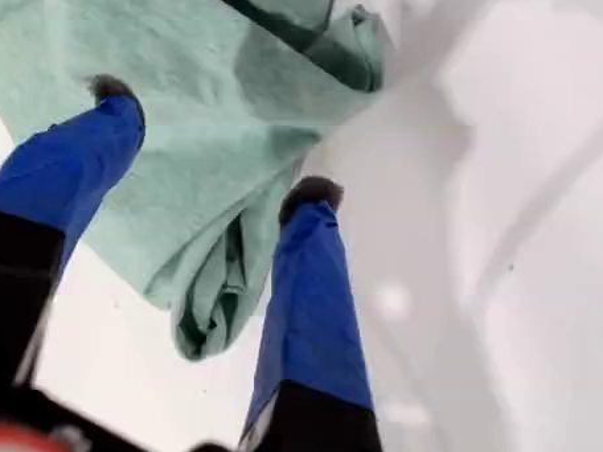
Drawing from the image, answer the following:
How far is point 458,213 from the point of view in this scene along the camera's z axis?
286mm

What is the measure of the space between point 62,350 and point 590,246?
1.073ft

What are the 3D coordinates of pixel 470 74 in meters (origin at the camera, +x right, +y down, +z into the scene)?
(0.069, -0.062, 0.270)

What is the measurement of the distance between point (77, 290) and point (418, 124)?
25.0 centimetres

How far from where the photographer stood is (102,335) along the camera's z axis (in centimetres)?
41.3

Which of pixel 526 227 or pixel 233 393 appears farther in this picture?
pixel 233 393

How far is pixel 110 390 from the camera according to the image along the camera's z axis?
1.365 ft

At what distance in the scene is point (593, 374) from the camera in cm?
28.4

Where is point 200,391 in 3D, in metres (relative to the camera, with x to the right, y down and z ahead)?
(-0.062, 0.102, 0.393)

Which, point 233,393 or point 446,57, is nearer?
point 446,57

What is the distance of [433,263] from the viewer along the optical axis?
0.30m

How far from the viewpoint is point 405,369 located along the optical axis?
31.6 cm

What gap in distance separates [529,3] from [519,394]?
0.554 feet

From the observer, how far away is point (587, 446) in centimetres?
29.4

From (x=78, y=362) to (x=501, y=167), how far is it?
0.30 m

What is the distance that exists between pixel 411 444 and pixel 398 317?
0.07m

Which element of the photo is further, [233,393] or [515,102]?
[233,393]

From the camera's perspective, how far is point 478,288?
0.956 ft

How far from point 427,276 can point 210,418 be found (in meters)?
0.18

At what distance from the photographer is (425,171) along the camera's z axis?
286mm

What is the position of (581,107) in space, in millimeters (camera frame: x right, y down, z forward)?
(109, -46, 259)
